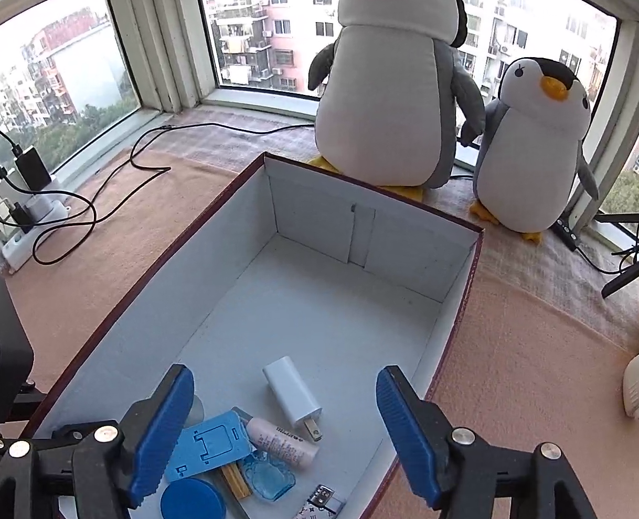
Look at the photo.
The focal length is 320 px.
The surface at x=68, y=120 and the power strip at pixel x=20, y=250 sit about 25.1 cm from each other.
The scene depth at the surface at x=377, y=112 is 32.2 cm.
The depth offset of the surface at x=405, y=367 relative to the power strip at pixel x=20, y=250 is -5.9 cm.
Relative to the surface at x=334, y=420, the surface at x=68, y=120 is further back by 17.5 cm.
